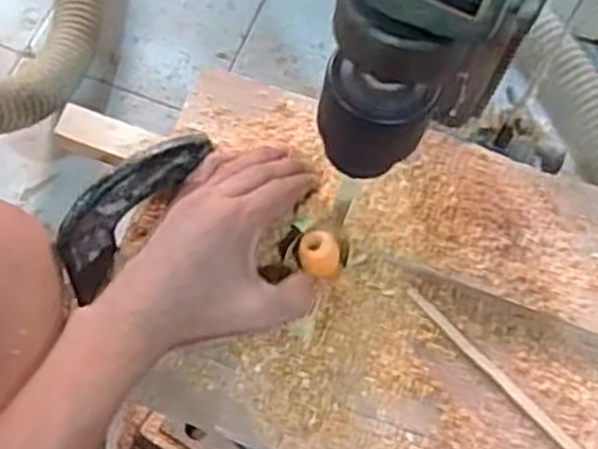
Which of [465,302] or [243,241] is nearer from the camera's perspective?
[243,241]

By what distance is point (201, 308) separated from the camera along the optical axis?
41.8 centimetres

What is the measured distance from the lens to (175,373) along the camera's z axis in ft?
1.510

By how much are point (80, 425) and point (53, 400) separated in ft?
0.061

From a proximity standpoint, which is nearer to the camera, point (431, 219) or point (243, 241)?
point (243, 241)

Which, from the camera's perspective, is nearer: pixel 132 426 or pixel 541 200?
pixel 541 200

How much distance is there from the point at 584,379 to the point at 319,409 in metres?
0.162

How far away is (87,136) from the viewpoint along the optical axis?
1.644ft

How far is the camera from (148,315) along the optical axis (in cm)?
40.8

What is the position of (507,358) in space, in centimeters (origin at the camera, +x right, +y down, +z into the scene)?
(12.6, 8.2, 47.8)

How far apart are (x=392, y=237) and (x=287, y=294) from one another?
0.086m

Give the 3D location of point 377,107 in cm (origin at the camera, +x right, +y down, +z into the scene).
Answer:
(3.3, -5.0, 33.5)

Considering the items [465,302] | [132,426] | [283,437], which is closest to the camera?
[283,437]

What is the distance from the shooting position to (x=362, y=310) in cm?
48.2

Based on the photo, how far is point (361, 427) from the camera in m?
0.453

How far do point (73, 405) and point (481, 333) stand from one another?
25.3cm

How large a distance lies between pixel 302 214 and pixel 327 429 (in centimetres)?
13.2

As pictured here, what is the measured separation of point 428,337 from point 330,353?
0.202 ft

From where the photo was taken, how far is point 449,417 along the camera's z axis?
0.460 meters

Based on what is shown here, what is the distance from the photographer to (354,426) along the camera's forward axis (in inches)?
17.85

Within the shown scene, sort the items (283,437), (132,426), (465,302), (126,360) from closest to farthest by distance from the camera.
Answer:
(126,360) → (283,437) → (465,302) → (132,426)

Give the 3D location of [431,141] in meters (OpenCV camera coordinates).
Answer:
(0.091, -0.058, 0.545)

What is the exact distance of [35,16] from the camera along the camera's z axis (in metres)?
1.137
